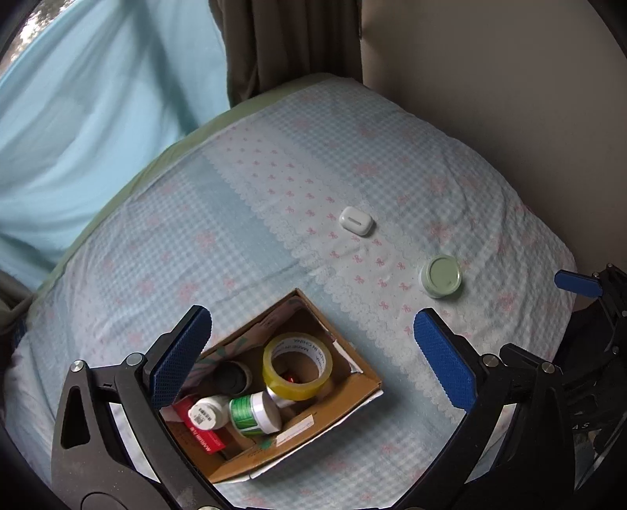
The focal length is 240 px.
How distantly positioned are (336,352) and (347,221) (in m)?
0.223

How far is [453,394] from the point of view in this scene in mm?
65

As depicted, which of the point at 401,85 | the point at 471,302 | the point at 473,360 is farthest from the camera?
the point at 401,85

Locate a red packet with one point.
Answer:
(198,434)

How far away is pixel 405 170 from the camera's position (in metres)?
0.475

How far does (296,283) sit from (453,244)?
0.993ft

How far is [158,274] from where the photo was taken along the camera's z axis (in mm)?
410

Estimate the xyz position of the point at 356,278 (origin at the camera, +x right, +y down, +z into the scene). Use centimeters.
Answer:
(7.2, 6.3, 39.6)

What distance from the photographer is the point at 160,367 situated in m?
0.064

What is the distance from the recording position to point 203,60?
583mm

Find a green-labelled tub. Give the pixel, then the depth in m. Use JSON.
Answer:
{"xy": [255, 412], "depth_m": 0.257}

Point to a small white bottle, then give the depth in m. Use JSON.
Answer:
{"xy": [208, 412], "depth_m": 0.226}

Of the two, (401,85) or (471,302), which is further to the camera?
(401,85)

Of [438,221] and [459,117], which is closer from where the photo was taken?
[438,221]

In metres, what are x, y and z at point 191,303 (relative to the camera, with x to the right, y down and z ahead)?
(-0.219, 0.113, 0.385)

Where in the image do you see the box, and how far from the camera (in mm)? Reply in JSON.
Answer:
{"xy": [368, 377], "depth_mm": 266}

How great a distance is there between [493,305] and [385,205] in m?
0.291

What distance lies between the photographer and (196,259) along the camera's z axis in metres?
0.419

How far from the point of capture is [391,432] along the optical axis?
0.277m

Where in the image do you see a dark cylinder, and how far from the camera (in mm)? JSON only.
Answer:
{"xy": [231, 375], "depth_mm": 298}

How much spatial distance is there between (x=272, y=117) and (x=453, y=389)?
2.108ft

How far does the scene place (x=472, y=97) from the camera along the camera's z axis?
49.4cm

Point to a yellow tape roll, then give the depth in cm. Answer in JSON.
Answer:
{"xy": [298, 367], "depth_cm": 33.7}
